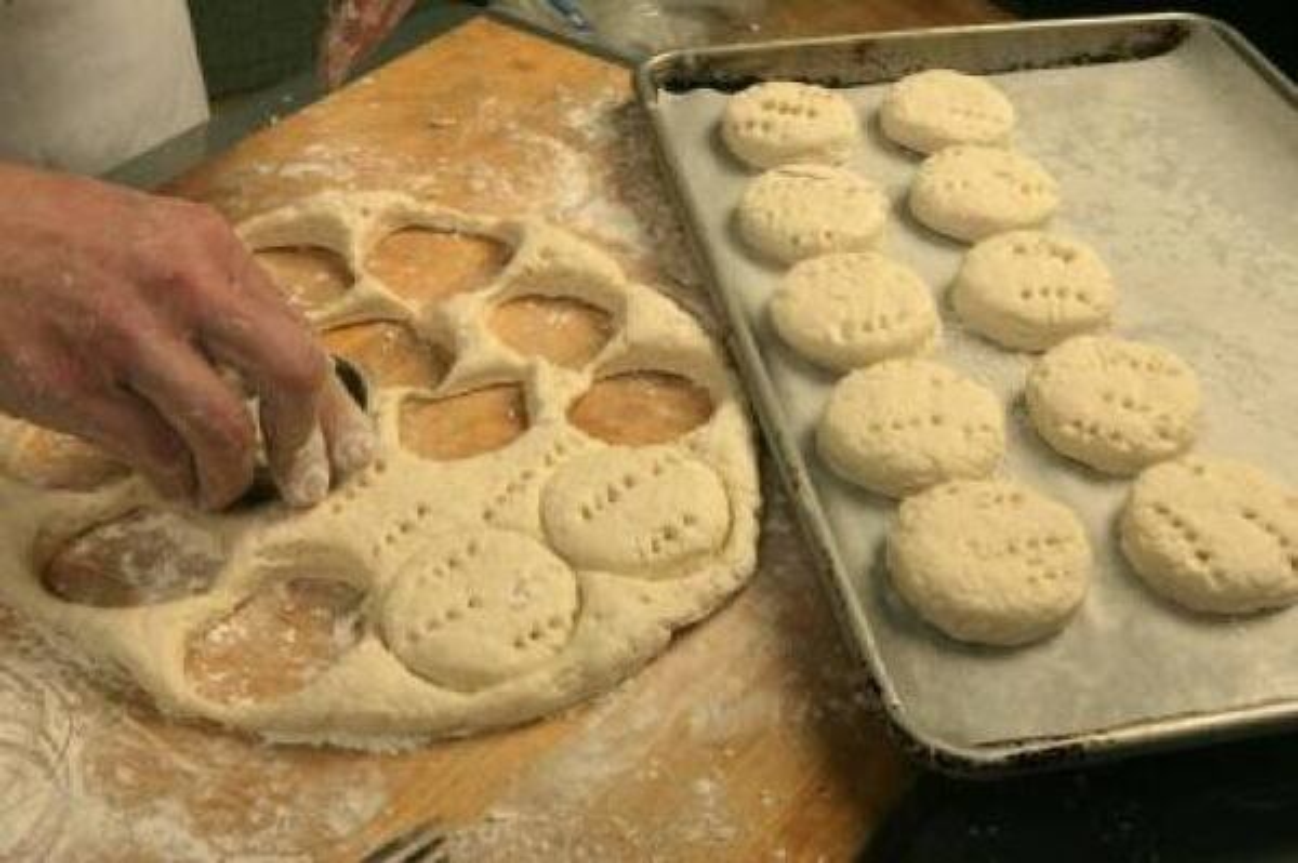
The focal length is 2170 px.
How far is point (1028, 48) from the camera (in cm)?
106.1
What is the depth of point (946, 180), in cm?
95.1
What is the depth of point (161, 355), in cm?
72.0
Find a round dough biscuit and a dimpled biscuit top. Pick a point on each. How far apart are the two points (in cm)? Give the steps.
Round dough biscuit: pixel (479, 608), depth ≈ 76.3 cm
Dimpled biscuit top: pixel (909, 427), depth ≈ 82.0 cm
Gap across the image ≈ 17.1 cm
Depth gap = 82.0 - 76.3 = 5.7 cm
Total distance = sqrt(gap across the image^2 + depth gap^2) = sqrt(17.1^2 + 5.7^2) = 18.0 cm
